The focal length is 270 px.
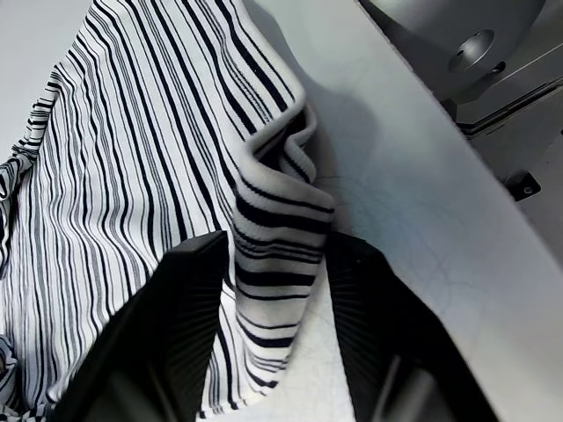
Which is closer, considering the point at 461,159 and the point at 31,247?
the point at 461,159

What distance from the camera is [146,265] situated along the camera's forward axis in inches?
6.30

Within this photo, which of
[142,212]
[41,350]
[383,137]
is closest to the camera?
[383,137]

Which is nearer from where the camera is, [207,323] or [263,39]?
[207,323]

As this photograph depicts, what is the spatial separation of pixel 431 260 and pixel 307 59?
0.100 meters

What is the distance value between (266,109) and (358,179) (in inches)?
1.86

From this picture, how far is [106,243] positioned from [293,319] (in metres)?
0.165

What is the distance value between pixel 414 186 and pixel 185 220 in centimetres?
11.7

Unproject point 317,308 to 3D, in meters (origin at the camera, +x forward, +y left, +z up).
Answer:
(0.098, -0.013, -0.031)

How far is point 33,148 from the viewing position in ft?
1.056

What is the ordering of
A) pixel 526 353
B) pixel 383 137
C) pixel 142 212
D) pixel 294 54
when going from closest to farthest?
pixel 526 353 < pixel 383 137 < pixel 294 54 < pixel 142 212

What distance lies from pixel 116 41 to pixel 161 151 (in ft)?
0.366

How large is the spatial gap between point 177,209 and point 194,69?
0.077 m

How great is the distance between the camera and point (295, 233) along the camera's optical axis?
0.085m

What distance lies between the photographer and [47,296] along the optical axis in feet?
0.833

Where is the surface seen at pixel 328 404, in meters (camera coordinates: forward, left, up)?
(0.105, -0.018, -0.071)

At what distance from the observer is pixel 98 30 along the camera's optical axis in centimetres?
21.3

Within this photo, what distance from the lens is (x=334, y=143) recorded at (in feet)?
0.354

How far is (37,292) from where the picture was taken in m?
0.267

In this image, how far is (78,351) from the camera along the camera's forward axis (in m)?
0.210

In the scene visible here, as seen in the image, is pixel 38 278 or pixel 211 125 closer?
pixel 211 125

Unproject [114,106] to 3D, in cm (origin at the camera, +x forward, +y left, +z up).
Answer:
(20.5, 12.8, 9.1)

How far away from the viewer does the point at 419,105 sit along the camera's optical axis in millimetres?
95
